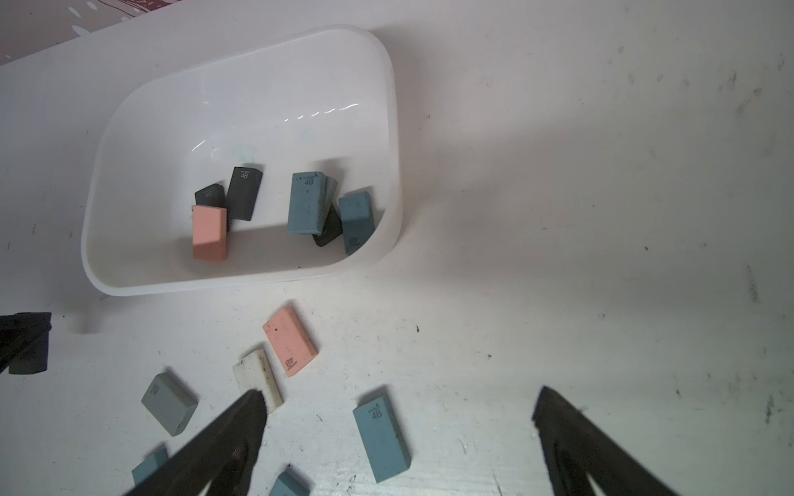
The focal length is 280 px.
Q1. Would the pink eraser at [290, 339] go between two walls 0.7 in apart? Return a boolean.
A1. False

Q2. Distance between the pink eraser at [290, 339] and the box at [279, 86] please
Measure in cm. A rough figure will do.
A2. Approx. 19 cm.

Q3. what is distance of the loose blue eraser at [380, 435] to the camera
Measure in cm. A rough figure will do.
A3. Approx. 19 cm.

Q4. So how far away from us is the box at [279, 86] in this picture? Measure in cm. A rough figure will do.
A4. Approx. 23 cm.

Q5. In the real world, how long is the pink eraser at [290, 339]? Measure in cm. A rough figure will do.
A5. Approx. 5 cm.

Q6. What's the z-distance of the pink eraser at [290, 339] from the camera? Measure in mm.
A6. Approx. 216 mm.

